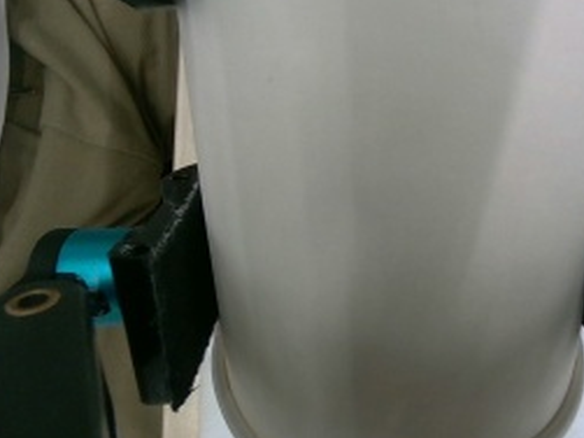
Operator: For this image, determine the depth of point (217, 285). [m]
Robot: 0.088 m or so.
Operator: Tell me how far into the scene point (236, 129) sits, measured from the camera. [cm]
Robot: The depth is 6.8 cm.
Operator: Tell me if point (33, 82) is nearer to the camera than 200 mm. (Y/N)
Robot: N
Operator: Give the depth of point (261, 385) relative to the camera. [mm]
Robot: Roughly 84 mm from the viewpoint.
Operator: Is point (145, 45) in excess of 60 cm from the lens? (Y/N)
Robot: N
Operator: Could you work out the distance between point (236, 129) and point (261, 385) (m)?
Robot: About 0.042 m apart.
